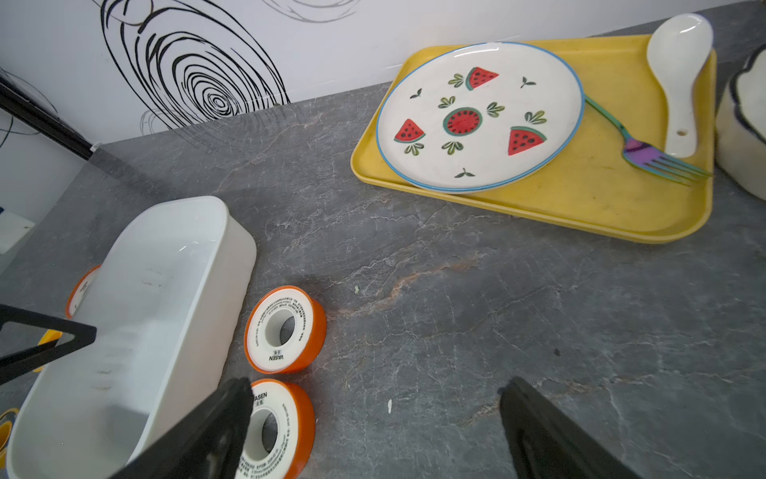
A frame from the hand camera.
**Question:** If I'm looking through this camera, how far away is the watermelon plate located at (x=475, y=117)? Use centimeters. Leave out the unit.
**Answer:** 29.4

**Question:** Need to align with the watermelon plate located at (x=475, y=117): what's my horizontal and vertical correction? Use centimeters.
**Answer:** 10.8 to the right, then 6.7 up

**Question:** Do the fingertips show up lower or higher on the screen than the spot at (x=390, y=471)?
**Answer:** higher

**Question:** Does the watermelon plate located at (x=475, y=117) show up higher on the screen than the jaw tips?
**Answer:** yes

